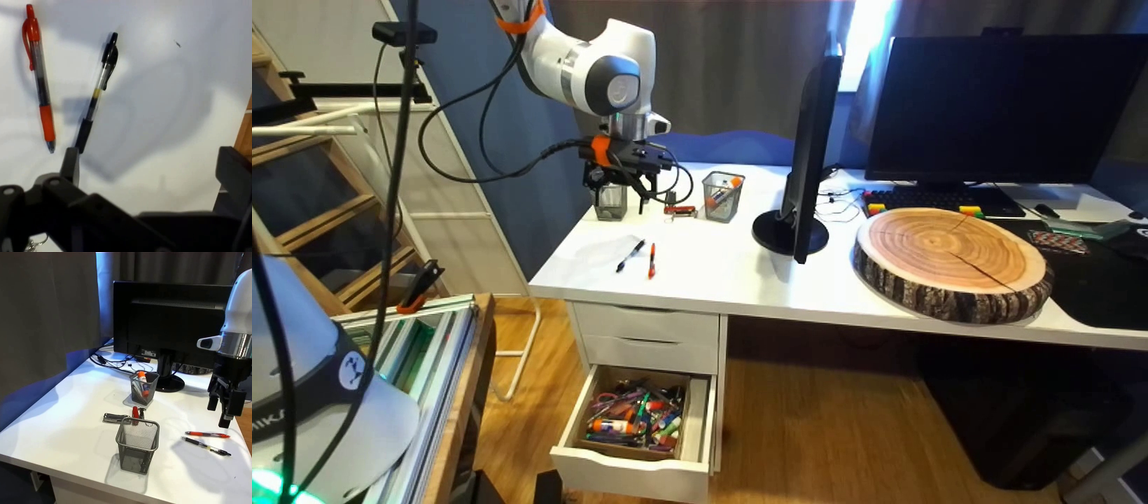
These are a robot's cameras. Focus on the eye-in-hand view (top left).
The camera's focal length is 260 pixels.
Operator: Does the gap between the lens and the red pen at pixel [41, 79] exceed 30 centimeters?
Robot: No.
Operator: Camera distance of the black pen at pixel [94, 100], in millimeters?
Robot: 256 millimeters.
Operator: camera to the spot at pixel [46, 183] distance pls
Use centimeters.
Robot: 11.1 centimeters.
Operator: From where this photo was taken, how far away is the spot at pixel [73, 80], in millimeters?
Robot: 249 millimeters.
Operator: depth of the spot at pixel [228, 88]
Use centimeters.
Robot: 30.4 centimeters.
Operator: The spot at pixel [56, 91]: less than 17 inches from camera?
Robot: Yes.
